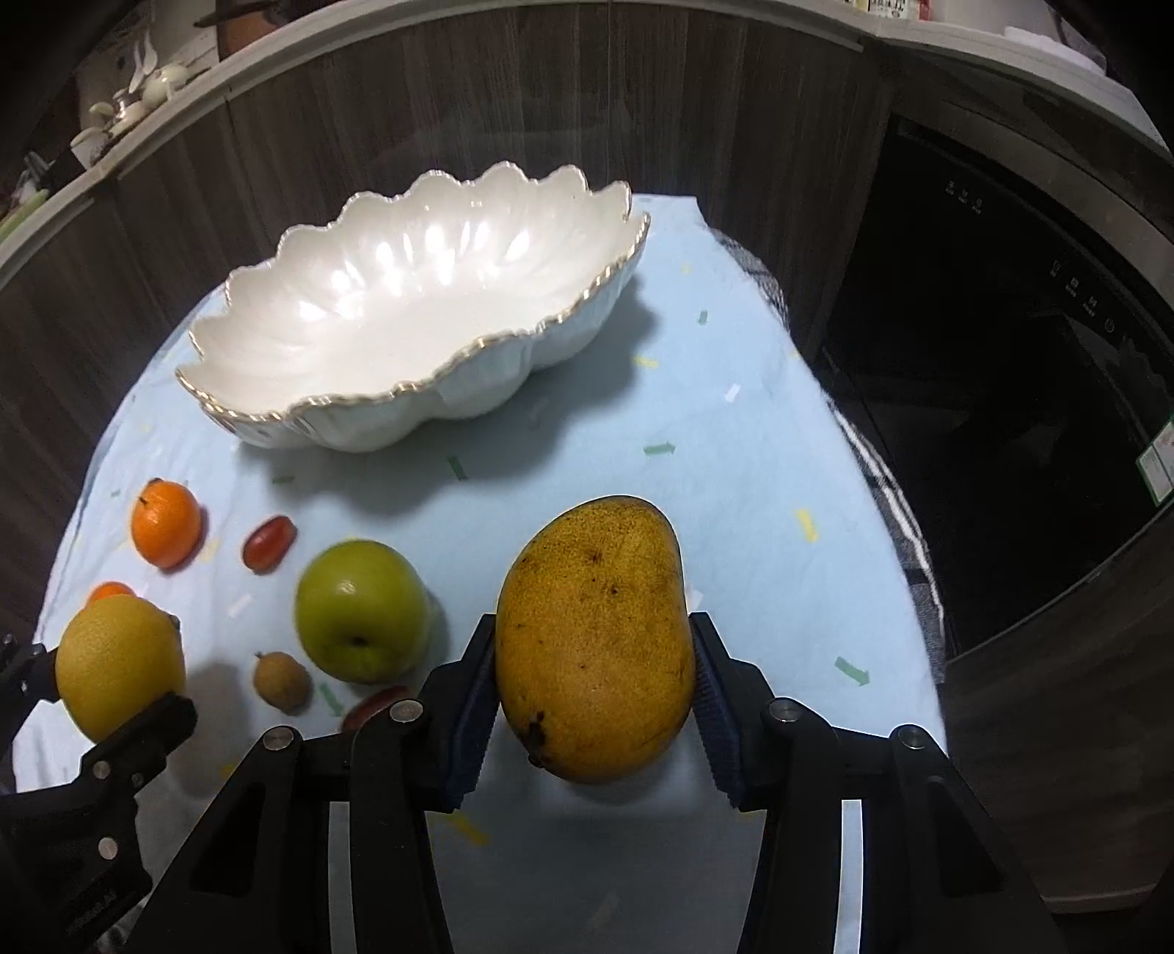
### Please identify which of the green apple and the yellow fruit at (593, 641) is nearest the camera.
Depth-wise, of the green apple and the yellow fruit at (593, 641), the nearer is the yellow fruit.

### Between the light blue cloth at (695, 372) and the red oblong fruit at (271, 541), how far is it, in cm?
Straight-line distance, the red oblong fruit at (271, 541) to the light blue cloth at (695, 372): 21.9 centimeters.

### Which of these two is further from the camera: the red oblong fruit at (271, 541), the white scalloped bowl?
Given the red oblong fruit at (271, 541) and the white scalloped bowl, the farther one from the lens is the white scalloped bowl.

### What's the minimum gripper opening that fits around the yellow fruit at (593, 641), in cm?
The width across the yellow fruit at (593, 641) works out to 4.3 centimeters.

